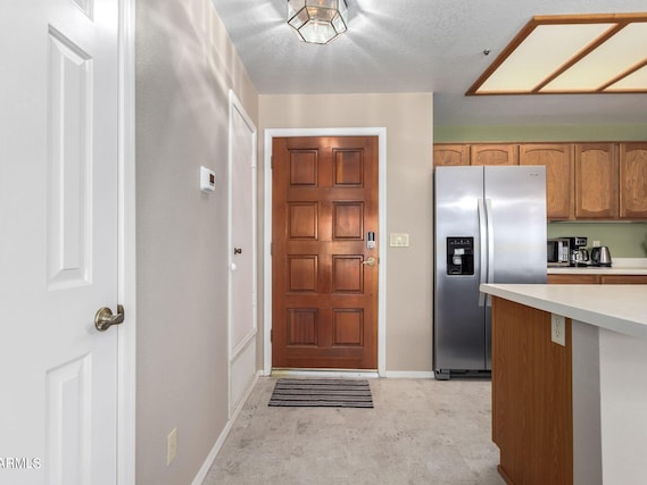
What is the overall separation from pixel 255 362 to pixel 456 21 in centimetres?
283

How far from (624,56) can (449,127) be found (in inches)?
64.5

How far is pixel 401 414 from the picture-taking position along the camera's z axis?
2374mm

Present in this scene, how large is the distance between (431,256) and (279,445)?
1.91 meters

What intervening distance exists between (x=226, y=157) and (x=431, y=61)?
164cm

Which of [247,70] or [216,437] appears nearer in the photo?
[216,437]

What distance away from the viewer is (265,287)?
3.10 metres

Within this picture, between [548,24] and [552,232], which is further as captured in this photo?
[552,232]

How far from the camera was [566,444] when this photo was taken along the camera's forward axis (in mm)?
1150

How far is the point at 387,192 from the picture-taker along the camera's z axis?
10.1 ft

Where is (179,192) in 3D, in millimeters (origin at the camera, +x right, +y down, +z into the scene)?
(-615, -213, 1487)

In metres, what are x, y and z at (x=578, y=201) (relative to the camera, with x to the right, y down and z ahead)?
(2.61, -0.42, 3.56)

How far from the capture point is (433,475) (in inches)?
68.7

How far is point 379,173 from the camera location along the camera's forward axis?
3.07 metres

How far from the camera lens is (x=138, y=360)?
3.84ft

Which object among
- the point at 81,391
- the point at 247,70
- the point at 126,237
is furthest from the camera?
the point at 247,70

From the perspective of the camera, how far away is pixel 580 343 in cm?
109

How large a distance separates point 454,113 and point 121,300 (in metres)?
3.47

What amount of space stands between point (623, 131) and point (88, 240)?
196 inches

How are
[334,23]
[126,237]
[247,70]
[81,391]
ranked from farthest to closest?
1. [247,70]
2. [334,23]
3. [126,237]
4. [81,391]

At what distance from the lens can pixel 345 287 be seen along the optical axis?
3101 mm

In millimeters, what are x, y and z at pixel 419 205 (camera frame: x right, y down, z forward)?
(840, -330, 3062)

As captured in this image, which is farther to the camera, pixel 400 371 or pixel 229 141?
pixel 400 371
